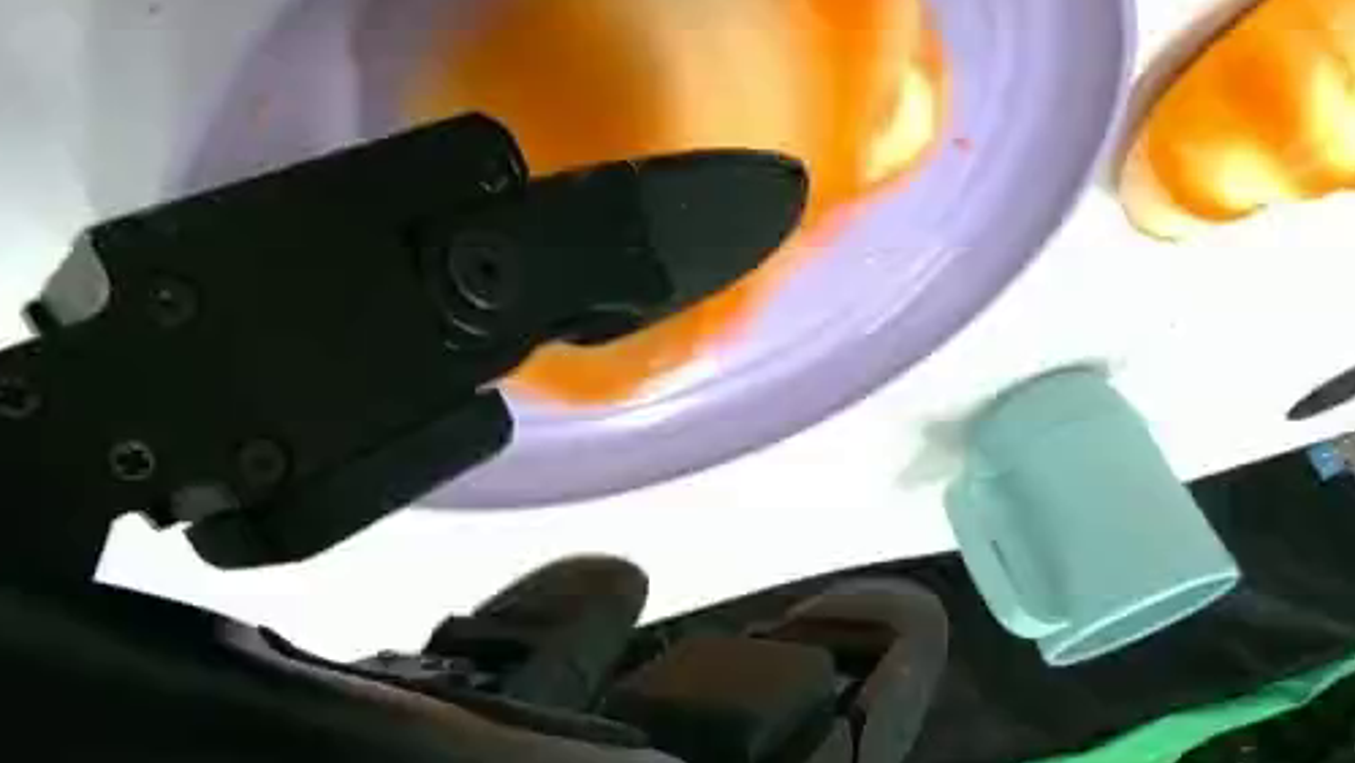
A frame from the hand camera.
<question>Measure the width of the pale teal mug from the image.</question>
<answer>Approx. 0.087 metres</answer>
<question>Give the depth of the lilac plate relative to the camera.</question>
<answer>Approx. 0.236 metres</answer>
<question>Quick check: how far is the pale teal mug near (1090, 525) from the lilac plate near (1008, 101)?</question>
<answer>Approx. 0.186 metres</answer>
